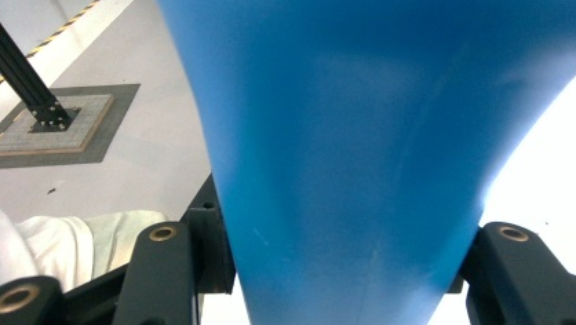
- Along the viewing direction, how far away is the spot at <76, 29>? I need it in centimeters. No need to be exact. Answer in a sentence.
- The spot at <76, 29> has a depth from the camera of 96 centimeters.
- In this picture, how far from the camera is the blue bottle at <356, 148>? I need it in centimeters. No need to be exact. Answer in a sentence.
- The depth of the blue bottle at <356, 148> is 4 centimeters.
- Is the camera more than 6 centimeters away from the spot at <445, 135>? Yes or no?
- no
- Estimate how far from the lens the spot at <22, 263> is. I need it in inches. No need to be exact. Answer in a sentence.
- The distance between the lens and the spot at <22, 263> is 10 inches.
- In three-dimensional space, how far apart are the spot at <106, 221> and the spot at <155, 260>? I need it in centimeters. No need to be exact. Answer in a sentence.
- The Euclidean distance from the spot at <106, 221> to the spot at <155, 260> measures 31 centimeters.
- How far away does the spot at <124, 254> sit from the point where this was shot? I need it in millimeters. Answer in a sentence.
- The spot at <124, 254> lies at roughly 301 millimeters from the camera.
